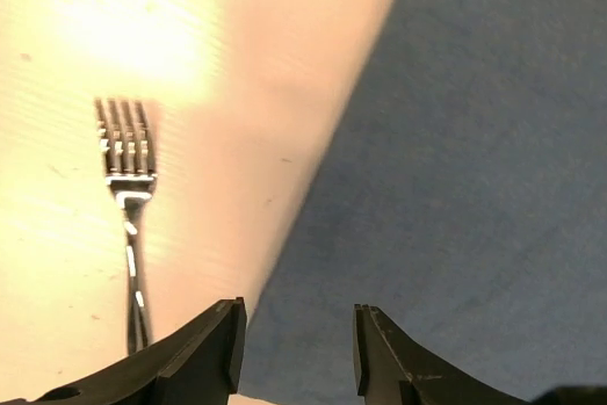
> Please estimate the fingertips' distance from the fork.
0.155 m
